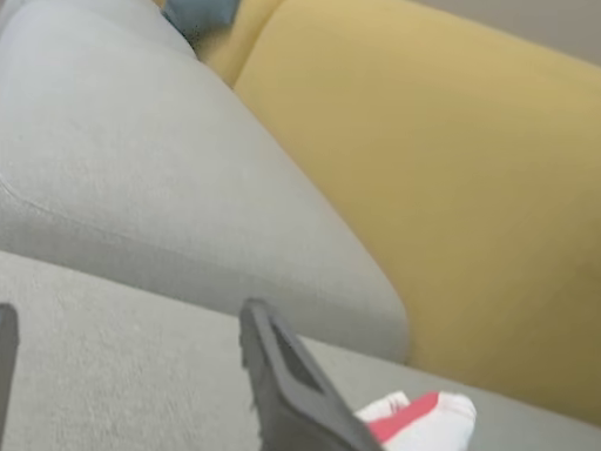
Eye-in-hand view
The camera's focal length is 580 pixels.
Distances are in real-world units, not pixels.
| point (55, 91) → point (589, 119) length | 63.5 centimeters. |
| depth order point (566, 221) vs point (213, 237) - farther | Point (566, 221). |
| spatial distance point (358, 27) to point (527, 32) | 34.2 centimeters. |
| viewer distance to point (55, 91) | 72.9 centimeters. |
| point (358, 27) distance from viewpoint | 121.3 centimeters. |
